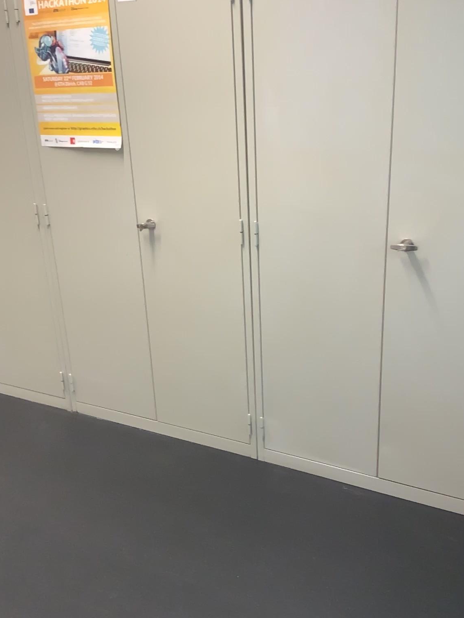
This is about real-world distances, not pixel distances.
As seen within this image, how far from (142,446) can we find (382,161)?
156 cm

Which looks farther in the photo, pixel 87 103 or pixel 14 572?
pixel 87 103

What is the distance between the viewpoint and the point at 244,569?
2075 millimetres

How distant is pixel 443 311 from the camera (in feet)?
6.88

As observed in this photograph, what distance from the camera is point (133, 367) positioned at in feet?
9.37

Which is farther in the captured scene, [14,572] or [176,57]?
[176,57]

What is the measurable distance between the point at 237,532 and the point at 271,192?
1.18 m

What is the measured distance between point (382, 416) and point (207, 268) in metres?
0.84

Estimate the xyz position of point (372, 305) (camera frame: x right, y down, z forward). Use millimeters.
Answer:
(478, -11, 2214)

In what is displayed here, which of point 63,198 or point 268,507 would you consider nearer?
point 268,507

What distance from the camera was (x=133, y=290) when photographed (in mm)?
2708

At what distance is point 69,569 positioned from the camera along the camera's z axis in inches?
83.0

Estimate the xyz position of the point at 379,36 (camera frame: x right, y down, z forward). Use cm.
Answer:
(43, -80, 192)

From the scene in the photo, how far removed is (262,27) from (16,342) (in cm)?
190

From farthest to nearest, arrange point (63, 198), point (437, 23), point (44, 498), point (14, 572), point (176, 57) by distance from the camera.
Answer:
1. point (63, 198)
2. point (44, 498)
3. point (176, 57)
4. point (14, 572)
5. point (437, 23)

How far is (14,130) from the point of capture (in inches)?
108

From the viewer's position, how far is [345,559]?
2097 mm

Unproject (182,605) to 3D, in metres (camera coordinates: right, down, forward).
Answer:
(-0.15, 0.88, 1.94)

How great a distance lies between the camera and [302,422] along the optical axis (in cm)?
251

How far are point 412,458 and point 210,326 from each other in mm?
902

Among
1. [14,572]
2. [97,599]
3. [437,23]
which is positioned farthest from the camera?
[14,572]

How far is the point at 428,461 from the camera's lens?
7.55ft

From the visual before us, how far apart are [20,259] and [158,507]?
4.31 feet
